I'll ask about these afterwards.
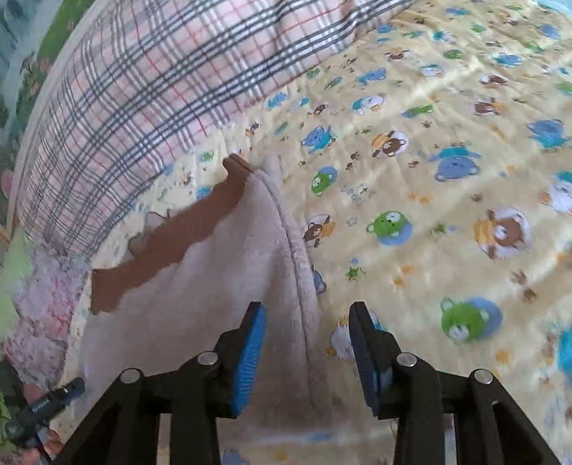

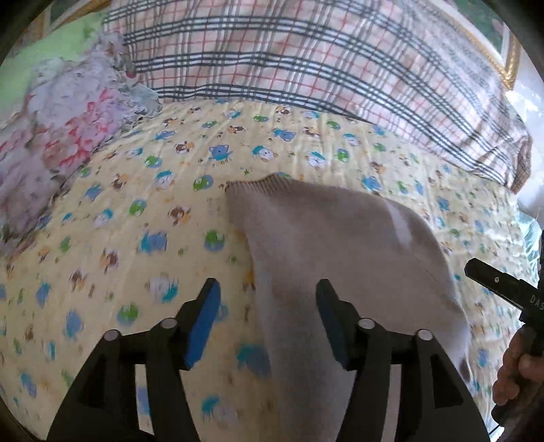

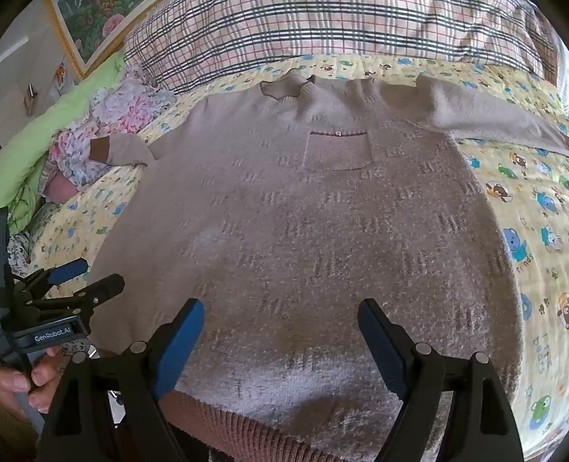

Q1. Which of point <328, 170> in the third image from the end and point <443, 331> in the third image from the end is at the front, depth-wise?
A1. point <443, 331> in the third image from the end

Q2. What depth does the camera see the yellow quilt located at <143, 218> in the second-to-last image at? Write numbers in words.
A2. twenty-two centimetres

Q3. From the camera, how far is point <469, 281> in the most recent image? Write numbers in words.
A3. eleven centimetres

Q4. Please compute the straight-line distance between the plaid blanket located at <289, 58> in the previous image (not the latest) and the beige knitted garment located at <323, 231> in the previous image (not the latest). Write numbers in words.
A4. thirty-four centimetres

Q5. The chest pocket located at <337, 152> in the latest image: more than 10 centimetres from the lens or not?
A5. yep

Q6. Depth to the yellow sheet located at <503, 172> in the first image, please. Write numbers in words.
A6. eleven centimetres

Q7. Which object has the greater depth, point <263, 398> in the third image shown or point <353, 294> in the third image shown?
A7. point <353, 294> in the third image shown

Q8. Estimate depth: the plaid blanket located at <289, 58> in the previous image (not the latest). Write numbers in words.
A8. thirty centimetres

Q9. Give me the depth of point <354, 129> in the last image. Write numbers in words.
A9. twenty-eight centimetres

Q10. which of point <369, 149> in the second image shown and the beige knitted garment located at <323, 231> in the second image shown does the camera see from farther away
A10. point <369, 149> in the second image shown

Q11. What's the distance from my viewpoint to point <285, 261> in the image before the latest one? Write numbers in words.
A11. seventeen centimetres

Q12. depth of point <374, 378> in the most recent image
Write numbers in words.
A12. eleven centimetres

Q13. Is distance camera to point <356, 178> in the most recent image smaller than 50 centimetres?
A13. yep

